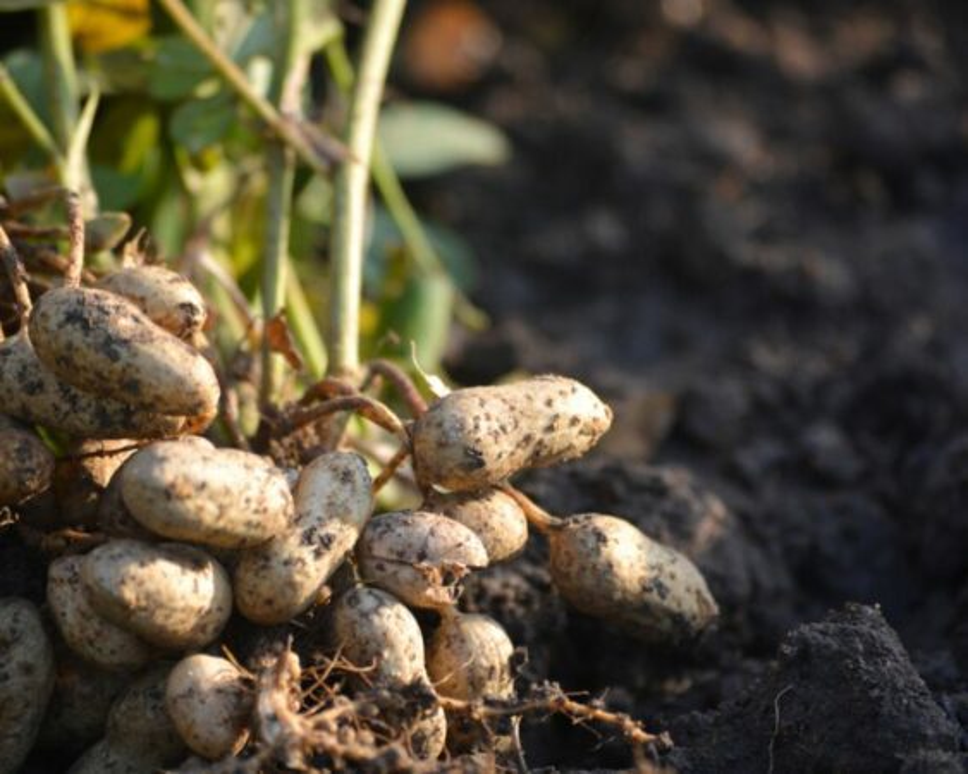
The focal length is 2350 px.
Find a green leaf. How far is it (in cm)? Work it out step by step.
Location: (437, 140)
Opposite edges: (380, 133), (509, 147)
Apparent size = √((509 − 380)² + (147 − 133)²) = 130 px
Actual size ≈ 3.3 cm
Distance = focal length × actual size / apparent size = 2350 × 3.3 / 130 = 59.7 cm
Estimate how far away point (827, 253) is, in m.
0.606
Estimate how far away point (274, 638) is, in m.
0.374
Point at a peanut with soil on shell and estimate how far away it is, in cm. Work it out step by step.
Location: (506, 430)
Opposite edges: (413, 453), (607, 406)
Apparent size = √((607 − 413)² + (453 − 406)²) = 200 px
Actual size ≈ 3.2 cm
Distance = focal length × actual size / apparent size = 2350 × 3.2 / 200 = 37.6 cm
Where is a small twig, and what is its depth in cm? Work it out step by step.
Location: (561, 707)
Opposite edges: (439, 697), (667, 735)
Apparent size = √((667 − 439)² + (735 − 697)²) = 231 px
Actual size ≈ 3.6 cm
Distance = focal length × actual size / apparent size = 2350 × 3.6 / 231 = 36.6 cm
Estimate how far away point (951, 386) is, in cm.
51.3
